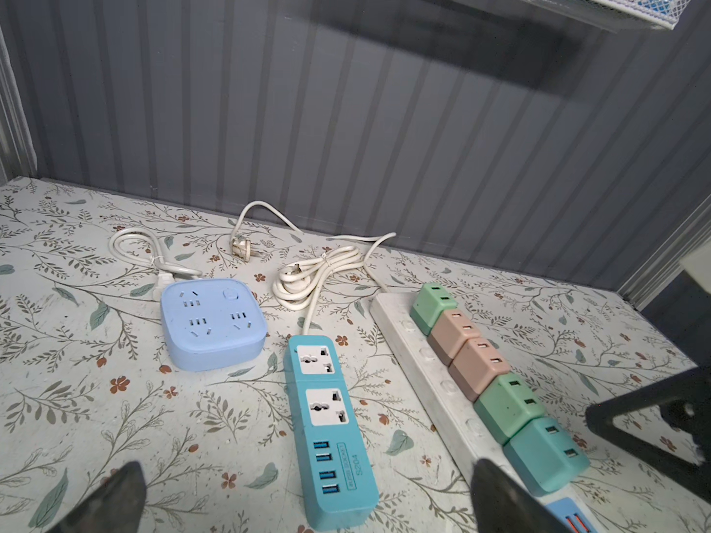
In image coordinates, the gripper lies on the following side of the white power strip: left.
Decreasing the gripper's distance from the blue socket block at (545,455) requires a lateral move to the right.
